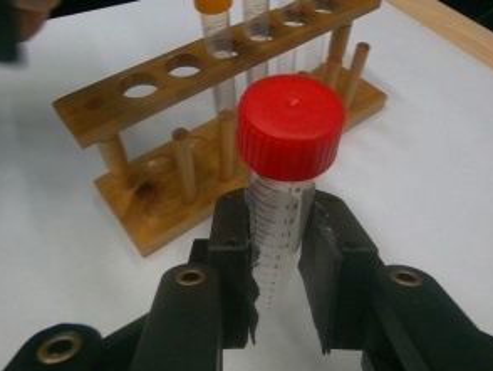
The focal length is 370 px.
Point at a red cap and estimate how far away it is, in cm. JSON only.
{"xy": [292, 111], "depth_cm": 5.8}
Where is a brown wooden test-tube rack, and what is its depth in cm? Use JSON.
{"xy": [161, 188], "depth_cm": 24.9}
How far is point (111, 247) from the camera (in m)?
0.239
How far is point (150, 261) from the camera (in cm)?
23.3
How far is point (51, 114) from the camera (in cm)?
31.6
